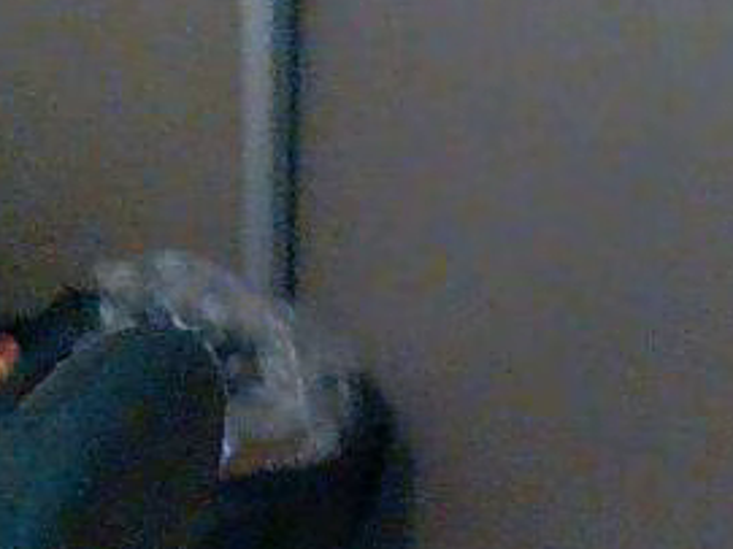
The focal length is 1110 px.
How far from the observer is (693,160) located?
2.452 feet

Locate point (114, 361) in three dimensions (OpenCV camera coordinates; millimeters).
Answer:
(-21, 7, 94)

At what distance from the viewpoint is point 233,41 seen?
3.219ft

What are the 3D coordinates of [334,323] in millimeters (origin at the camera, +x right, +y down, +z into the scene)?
(-29, 46, 1049)

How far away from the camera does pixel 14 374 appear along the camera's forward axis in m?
0.946

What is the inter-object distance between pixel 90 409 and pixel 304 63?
889 millimetres

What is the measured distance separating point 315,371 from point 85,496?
0.867 meters

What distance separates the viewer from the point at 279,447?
0.898 metres

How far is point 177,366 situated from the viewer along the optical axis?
0.097 metres

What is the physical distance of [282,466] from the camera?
87.6 centimetres

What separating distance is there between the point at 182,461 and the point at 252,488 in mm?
772

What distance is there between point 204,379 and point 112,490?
1.03 inches

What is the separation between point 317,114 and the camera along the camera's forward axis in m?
0.964

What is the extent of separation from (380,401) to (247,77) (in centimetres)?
31.8

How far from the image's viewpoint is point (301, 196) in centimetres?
101.2

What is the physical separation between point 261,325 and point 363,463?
0.476ft

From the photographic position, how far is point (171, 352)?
0.099 meters

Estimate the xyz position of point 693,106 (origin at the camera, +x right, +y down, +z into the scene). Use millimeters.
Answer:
(221, -113, 735)
